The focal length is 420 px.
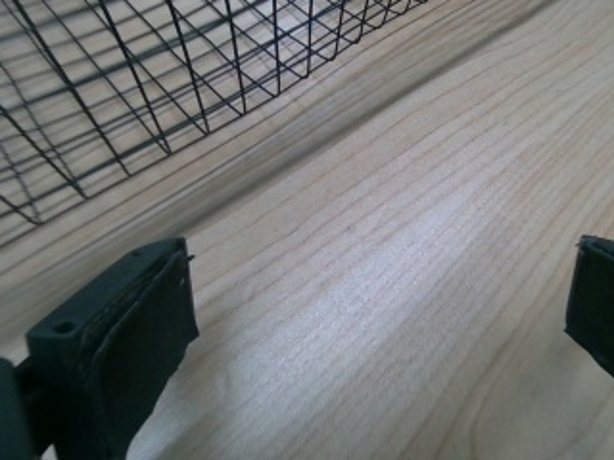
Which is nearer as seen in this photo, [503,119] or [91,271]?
[91,271]

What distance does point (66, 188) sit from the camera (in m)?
0.132

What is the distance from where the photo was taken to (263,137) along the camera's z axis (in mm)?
140

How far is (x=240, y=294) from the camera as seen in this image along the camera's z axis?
11.4 centimetres

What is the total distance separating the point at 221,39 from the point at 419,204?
0.101 metres

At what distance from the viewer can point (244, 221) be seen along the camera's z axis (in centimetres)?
12.5

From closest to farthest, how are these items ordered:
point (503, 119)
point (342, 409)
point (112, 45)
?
point (342, 409) < point (503, 119) < point (112, 45)

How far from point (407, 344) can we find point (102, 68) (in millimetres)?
144

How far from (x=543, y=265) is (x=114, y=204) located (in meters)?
0.129

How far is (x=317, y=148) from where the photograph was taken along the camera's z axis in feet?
0.452

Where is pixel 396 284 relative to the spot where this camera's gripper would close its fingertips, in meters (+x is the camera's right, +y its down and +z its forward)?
(0.008, 0.008, 0.002)

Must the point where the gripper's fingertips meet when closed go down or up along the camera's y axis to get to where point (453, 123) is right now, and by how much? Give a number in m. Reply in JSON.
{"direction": "up", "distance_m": 0.045}

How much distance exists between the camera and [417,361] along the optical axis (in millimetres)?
105

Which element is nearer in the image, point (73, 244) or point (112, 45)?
point (73, 244)

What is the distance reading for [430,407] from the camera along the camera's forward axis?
0.326ft

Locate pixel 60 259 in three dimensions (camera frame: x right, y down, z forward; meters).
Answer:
(-0.068, 0.008, 0.120)

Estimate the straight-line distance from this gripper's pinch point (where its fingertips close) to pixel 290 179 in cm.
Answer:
3.8

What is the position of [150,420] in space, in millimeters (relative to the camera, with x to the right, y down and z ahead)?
(-37, 45, 100)

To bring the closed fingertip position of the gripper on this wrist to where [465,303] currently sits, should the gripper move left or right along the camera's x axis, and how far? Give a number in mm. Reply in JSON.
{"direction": "right", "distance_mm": 26}

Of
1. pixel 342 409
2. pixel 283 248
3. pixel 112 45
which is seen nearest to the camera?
pixel 342 409

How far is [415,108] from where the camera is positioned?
0.146 m

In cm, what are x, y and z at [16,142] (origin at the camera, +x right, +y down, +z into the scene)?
(-9.4, -2.8, 14.1)

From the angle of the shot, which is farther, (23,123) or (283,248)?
(23,123)

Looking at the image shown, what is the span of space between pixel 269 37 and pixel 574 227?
0.129 m

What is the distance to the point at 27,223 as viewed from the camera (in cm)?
12.6

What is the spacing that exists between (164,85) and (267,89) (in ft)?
0.121

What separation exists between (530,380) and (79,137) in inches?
5.84
